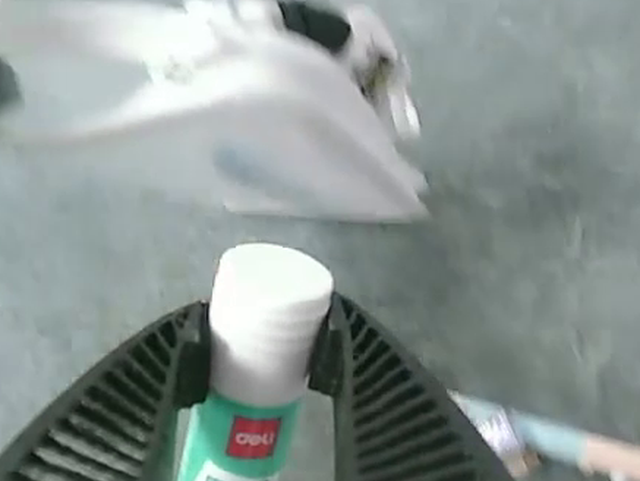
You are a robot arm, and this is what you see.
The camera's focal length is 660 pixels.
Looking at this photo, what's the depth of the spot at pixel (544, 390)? 333 mm
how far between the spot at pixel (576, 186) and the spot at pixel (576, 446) 159 mm
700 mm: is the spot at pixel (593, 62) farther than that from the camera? no
